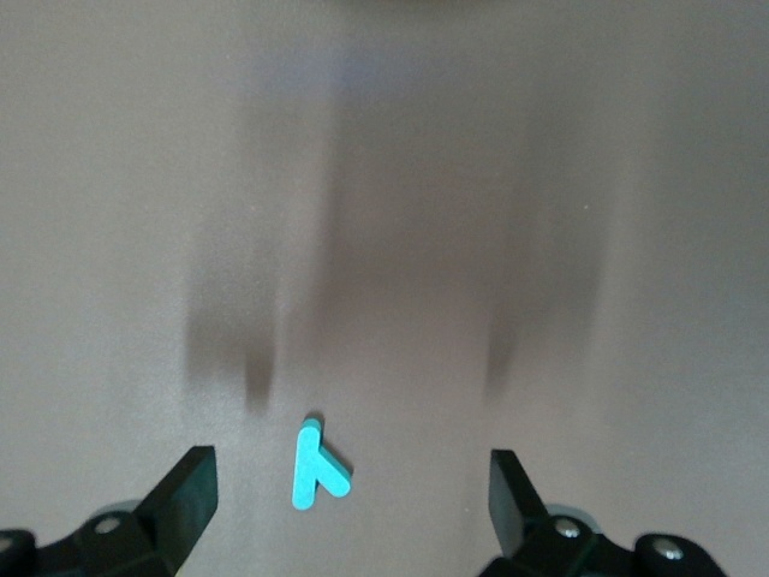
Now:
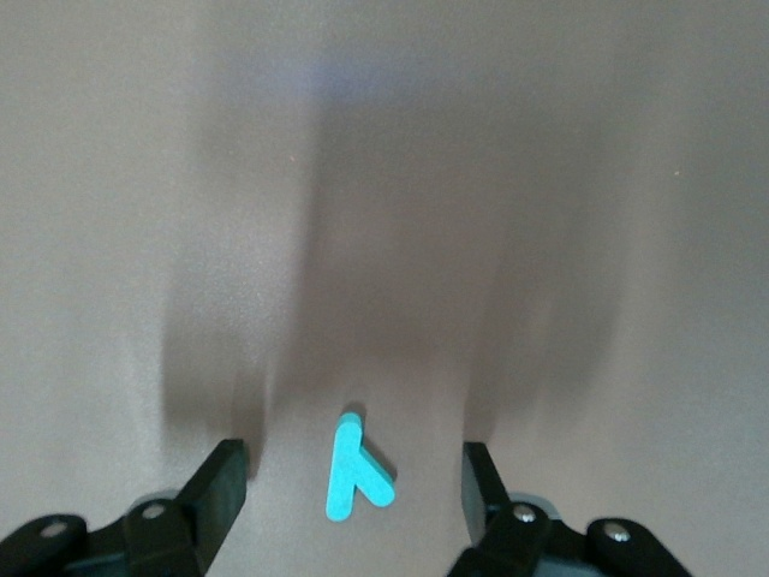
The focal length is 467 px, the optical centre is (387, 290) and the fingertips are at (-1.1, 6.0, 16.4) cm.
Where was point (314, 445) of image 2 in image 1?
[281, 446]
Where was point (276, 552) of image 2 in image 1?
[253, 537]
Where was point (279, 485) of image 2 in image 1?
[253, 480]
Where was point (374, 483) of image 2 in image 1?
[332, 477]
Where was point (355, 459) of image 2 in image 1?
[315, 458]
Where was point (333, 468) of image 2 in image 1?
[296, 465]
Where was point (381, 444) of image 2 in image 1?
[338, 444]
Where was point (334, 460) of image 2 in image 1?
[298, 459]
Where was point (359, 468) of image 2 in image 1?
[319, 465]
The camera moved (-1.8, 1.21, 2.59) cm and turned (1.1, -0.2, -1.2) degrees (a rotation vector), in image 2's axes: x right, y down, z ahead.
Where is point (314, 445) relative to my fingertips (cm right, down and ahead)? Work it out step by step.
In image 1: (281, 446)
Lens distortion: small
Corrected for the turn = (281, 446) rotated by (-1.1, 0.2, 1.2) degrees = (279, 454)
Disparity in x = 279 - 314 = -35 px
Pixels from centre = 279 - 387 = -108 px
Depth = (focal length * move right - pixels from centre * move ahead) / disparity = (467 * (-1.8) - (-108) * 2.59) / (-35) = (-840.6 - (-279.72)) / (-35) = -560.88 / (-35) = 16.0 cm
Right of the camera = (x - centre x) * depth / focal length = (314 - 387) * 16.0 / 467 = -2.5 cm
Down from the camera = (y - centre y) * depth / focal length = (445 - 290) * 16.0 / 467 = 5.3 cm
From the fingertips = (right, down, depth) - fingertips = (-2.5, 5.3, 16.0) - (-1.1, 6.0, 16.4) = (-1.4, -0.7, -0.4) cm
Between the fingers? yes
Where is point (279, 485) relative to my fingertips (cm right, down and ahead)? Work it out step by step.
In image 1: (253, 480)
Lens distortion: small
Corrected for the turn = (253, 480) rotated by (-1.1, 0.2, 1.2) degrees = (250, 487)
Disparity in x = 250 - 279 = -29 px
Pixels from centre = 250 - 387 = -137 px
Depth = (focal length * move right - pixels from centre * move ahead) / disparity = (467 * (-1.8) - (-137) * 2.59) / (-29) = (-840.6 - (-354.83)) / (-29) = -485.77 / (-29) = 16.8 cm
Right of the camera = (x - centre x) * depth / focal length = (279 - 387) * 16.8 / 467 = -3.9 cm
Down from the camera = (y - centre y) * depth / focal length = (485 - 290) * 16.8 / 467 = 7.0 cm
From the fingertips = (right, down, depth) - fingertips = (-3.9, 7.0, 16.8) - (-1.1, 6.0, 16.4) = (-2.8, 1.0, 0.4) cm
Between the fingers? maybe
